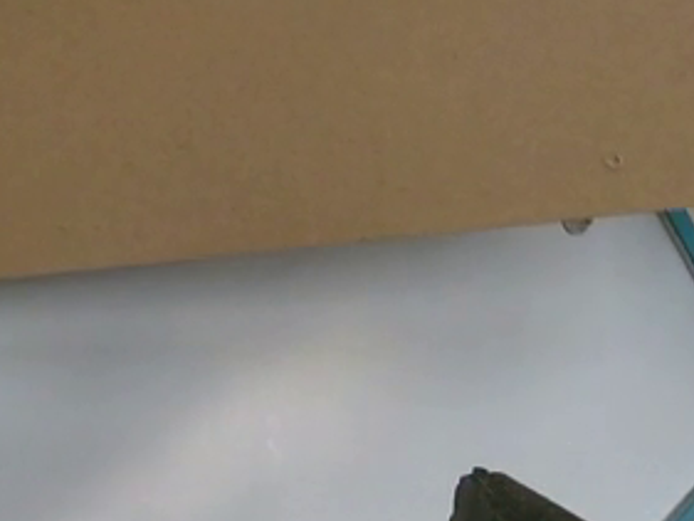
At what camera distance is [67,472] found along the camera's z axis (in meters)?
0.265

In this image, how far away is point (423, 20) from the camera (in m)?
0.234

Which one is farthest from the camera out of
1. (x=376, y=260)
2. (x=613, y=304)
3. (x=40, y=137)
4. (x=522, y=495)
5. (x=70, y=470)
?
(x=613, y=304)

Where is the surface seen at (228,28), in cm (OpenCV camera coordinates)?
(-2.8, -5.3, 22.7)

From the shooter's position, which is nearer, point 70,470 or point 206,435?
point 70,470

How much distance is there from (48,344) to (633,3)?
0.575ft

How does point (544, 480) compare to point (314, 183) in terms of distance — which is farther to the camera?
point (544, 480)

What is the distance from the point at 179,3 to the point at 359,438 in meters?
0.156

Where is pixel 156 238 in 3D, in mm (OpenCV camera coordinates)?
(-43, -5, 216)

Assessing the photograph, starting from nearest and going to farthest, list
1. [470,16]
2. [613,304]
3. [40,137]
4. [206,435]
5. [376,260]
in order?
[40,137] → [470,16] → [206,435] → [376,260] → [613,304]

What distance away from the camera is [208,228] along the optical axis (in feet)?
0.716

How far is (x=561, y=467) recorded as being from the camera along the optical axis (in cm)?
35.9

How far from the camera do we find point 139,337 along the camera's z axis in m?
0.284

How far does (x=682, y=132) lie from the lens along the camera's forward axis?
249mm

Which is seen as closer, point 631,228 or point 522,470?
point 522,470

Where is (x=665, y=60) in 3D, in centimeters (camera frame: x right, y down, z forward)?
(7.5, -4.7, 25.0)

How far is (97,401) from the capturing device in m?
0.274

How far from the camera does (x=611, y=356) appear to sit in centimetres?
38.3

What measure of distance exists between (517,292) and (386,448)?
0.081m

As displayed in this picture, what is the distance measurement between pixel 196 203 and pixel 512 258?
0.176 metres

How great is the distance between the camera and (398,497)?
32.2 centimetres

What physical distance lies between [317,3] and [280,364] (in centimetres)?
12.0

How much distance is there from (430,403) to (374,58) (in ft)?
0.471
